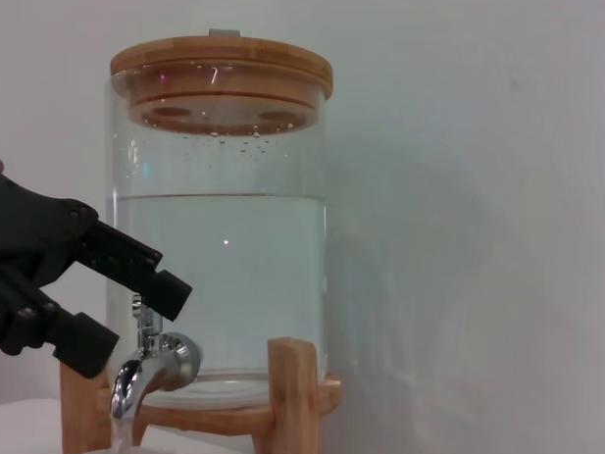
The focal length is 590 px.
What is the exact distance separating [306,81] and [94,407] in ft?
0.86

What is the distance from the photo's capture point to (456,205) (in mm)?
451

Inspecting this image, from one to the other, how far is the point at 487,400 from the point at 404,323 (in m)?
0.08

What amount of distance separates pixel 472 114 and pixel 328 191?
13.9 cm

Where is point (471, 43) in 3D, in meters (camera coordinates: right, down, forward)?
(0.125, -0.137, 0.445)

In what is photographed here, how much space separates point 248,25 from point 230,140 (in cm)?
25.3

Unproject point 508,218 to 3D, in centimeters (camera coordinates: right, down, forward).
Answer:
(14.8, -0.6, 42.8)

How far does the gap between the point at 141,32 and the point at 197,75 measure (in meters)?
0.36

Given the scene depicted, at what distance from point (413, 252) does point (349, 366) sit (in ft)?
0.39

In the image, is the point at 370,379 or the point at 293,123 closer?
the point at 293,123

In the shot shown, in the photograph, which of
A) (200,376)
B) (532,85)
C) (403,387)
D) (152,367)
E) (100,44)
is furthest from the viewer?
(100,44)

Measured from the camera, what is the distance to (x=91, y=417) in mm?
412

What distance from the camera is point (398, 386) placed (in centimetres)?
48.4

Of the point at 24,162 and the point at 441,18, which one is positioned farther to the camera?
the point at 24,162

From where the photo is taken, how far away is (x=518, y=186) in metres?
0.42

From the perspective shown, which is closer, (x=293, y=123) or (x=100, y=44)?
(x=293, y=123)

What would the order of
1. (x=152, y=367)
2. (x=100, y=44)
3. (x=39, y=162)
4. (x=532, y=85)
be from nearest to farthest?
(x=152, y=367), (x=532, y=85), (x=100, y=44), (x=39, y=162)

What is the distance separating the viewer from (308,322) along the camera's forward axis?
37.9 cm

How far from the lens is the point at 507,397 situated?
431mm

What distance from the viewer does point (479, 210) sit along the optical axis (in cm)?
44.0

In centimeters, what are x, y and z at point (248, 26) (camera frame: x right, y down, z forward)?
(-5.2, -19.3, 57.5)

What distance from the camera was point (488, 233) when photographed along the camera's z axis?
0.44 metres

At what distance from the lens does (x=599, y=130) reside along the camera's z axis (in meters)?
0.39
